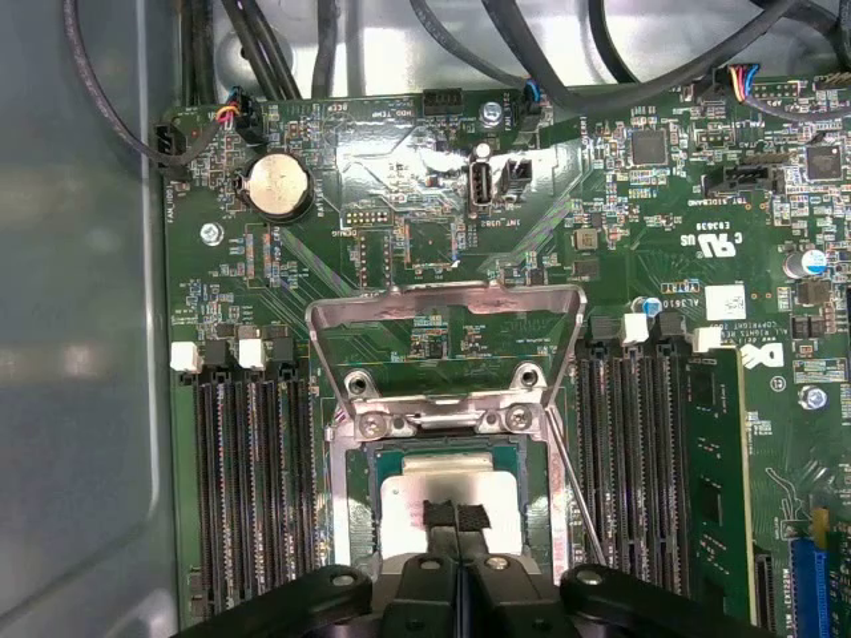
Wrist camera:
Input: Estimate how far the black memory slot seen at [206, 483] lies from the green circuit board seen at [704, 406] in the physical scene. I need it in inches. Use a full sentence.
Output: The distance of the green circuit board seen at [704, 406] from the black memory slot seen at [206, 483] is about 6.3 in.
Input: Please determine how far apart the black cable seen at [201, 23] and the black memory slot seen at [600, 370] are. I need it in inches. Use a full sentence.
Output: Measured point to point, the black cable seen at [201, 23] and the black memory slot seen at [600, 370] are 7.5 in apart.
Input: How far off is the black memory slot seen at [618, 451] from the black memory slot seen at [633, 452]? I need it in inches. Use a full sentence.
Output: The black memory slot seen at [633, 452] and the black memory slot seen at [618, 451] sit about 0.2 in from each other.
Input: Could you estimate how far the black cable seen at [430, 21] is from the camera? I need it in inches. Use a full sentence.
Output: The camera's distance to the black cable seen at [430, 21] comes out to 5.0 in.
